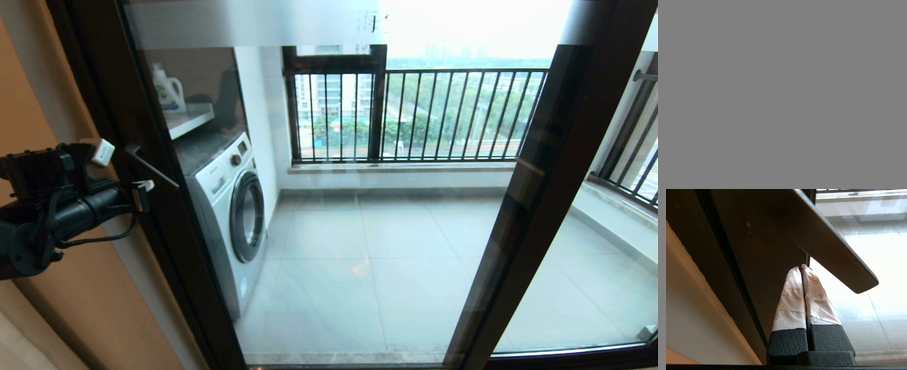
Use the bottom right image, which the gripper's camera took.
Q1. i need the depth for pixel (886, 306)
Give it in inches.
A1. Maybe 48.4 inches.

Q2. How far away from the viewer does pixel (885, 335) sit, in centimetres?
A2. That's 109.6 centimetres.

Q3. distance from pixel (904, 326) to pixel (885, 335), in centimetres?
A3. Somewhere around 17.0 centimetres.

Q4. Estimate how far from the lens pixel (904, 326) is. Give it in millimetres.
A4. Looks like 1135 millimetres.

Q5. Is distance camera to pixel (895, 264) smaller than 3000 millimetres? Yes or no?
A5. Yes

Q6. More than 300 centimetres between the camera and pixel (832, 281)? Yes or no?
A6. No

